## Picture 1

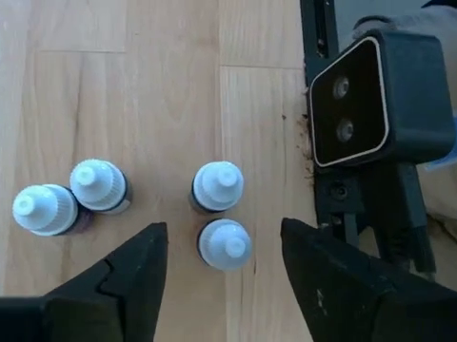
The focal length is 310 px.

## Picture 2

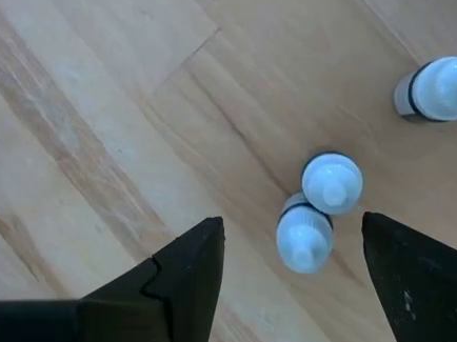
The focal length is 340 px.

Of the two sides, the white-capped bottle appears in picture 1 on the left.
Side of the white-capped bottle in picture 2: right.
